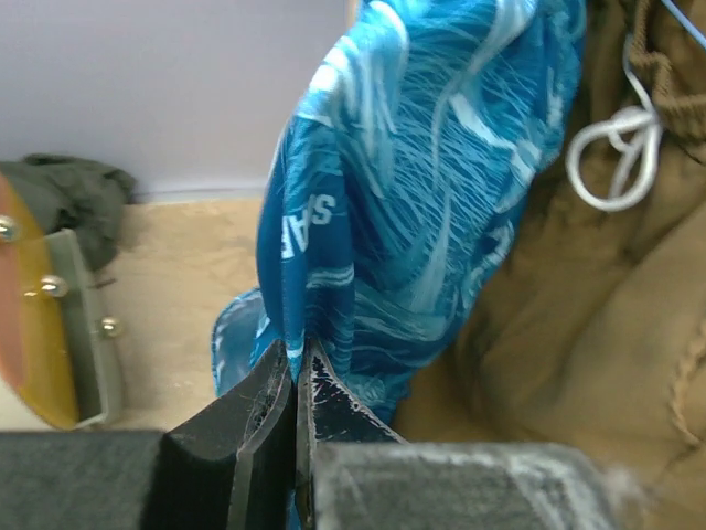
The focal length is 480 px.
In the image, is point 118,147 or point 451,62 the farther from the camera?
point 118,147

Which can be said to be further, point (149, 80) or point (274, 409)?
point (149, 80)

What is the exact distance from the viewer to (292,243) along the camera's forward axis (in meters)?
0.106

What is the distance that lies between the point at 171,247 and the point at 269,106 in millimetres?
215

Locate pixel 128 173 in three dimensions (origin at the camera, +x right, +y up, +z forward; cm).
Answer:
(-30.6, 12.4, 62.5)

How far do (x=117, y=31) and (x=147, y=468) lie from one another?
572mm

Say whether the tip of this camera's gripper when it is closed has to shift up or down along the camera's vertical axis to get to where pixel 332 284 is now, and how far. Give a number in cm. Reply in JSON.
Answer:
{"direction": "up", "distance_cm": 2.1}

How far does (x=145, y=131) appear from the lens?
582 mm

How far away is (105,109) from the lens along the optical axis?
0.550 metres

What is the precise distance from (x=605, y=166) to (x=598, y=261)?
60 mm

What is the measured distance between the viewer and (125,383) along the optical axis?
471 mm

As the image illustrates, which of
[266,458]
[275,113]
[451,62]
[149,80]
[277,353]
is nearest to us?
[266,458]

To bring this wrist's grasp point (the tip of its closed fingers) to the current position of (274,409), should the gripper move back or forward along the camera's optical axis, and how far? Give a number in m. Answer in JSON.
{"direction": "back", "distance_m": 0.060}

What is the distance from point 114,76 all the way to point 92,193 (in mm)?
138

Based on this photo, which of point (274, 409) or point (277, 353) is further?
point (277, 353)

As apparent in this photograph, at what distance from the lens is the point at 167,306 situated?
532 millimetres

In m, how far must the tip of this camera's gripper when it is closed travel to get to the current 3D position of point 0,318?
0.251

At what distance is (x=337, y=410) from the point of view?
0.284 ft

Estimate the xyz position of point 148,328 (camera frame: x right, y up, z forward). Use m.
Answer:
(-0.228, -0.071, 0.512)

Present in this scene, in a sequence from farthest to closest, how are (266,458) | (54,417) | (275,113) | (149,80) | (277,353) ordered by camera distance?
1. (275,113)
2. (149,80)
3. (54,417)
4. (277,353)
5. (266,458)

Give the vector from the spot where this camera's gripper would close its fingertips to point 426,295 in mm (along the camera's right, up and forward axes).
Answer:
(42, 16, 16)

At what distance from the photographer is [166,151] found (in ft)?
1.995

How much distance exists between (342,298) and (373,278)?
24 millimetres

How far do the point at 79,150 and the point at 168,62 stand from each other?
180 millimetres

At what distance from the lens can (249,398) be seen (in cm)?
9.2

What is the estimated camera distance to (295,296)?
0.360ft

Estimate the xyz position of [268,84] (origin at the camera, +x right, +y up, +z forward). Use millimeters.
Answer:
(-101, 214, 558)
